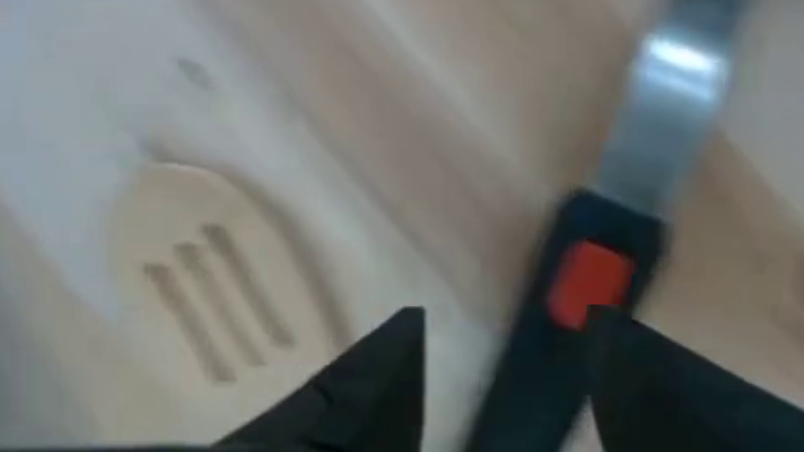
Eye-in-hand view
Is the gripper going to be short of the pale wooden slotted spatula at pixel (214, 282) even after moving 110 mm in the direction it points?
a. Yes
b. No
b
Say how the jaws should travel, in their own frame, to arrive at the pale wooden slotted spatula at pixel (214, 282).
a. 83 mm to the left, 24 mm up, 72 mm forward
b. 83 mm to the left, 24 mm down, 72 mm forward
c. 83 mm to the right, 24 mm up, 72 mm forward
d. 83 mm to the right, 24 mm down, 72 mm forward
b
